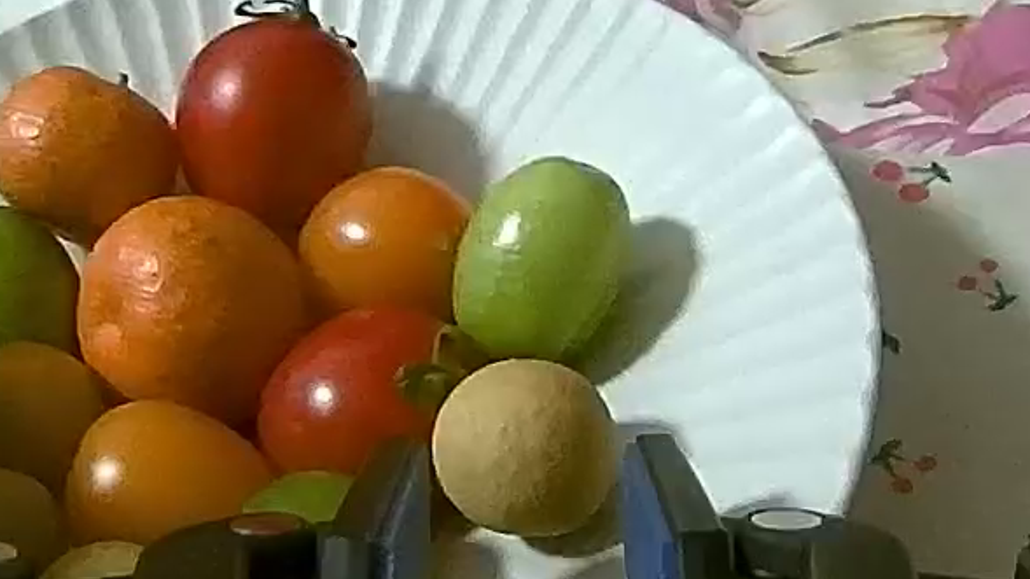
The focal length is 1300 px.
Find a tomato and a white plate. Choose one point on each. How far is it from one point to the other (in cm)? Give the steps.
Tomato: at (273, 116), depth ~ 23.3 cm
White plate: at (740, 345), depth ~ 19.9 cm
Gap in the image plane ~ 8.7 cm
Depth gap = 23.3 - 19.9 = 3.4 cm
Straight-line distance = sqrt(gap in the image plane**2 + depth gap**2) = sqrt(8.7**2 + 3.4**2) = 9.3 cm
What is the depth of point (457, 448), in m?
0.184
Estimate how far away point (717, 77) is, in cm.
23.5
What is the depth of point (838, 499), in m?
0.163
